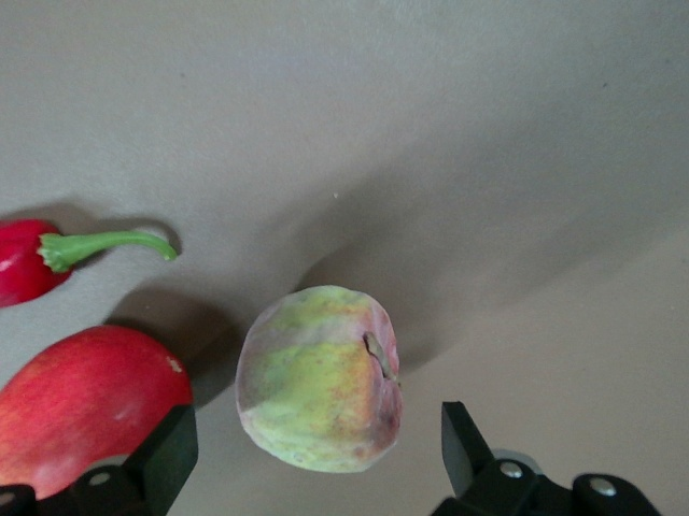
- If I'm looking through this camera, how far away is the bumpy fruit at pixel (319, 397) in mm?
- 143mm
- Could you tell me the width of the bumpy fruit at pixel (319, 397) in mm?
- 61mm
